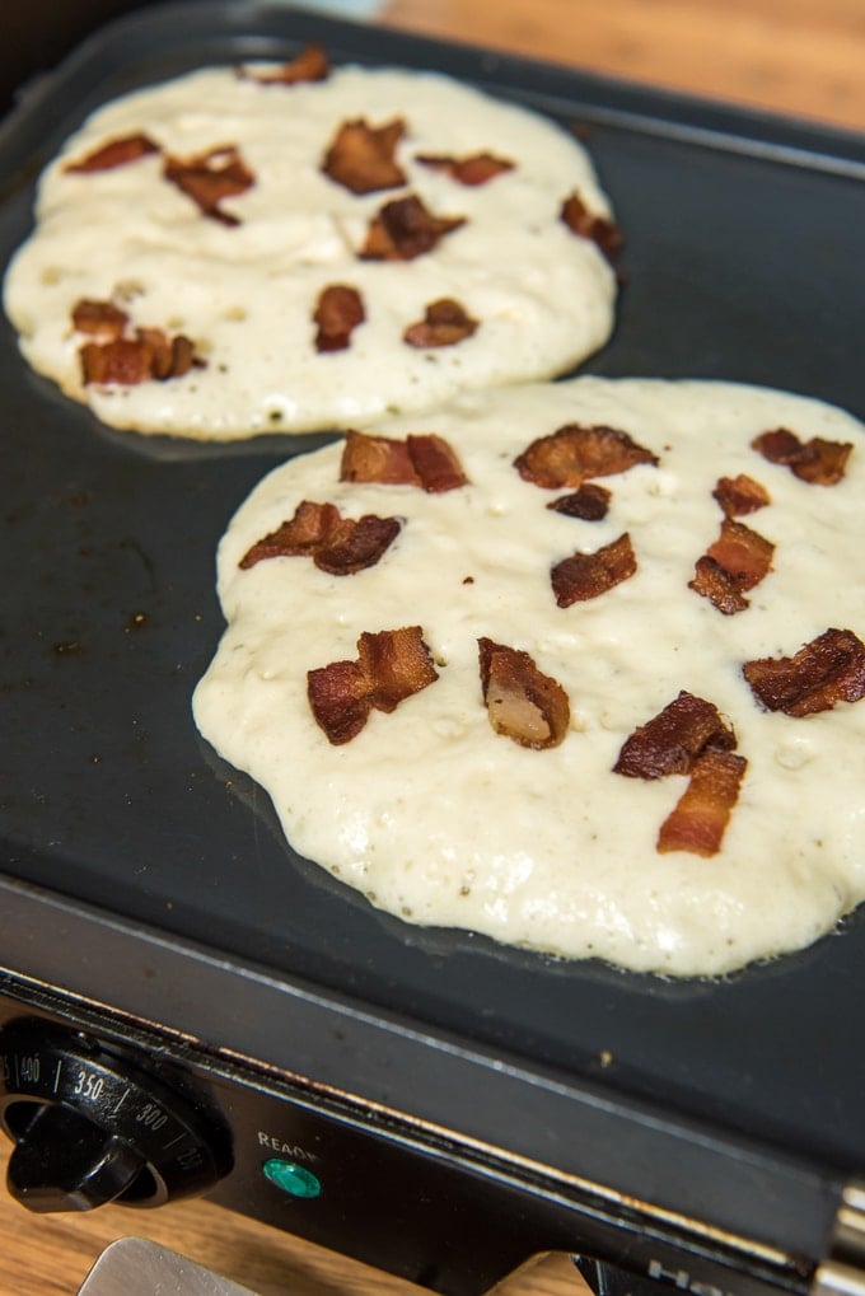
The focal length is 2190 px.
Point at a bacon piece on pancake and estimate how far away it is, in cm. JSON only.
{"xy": [327, 539], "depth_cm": 49.6}
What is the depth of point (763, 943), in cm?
43.3
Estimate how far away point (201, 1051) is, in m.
0.420
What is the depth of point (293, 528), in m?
0.498
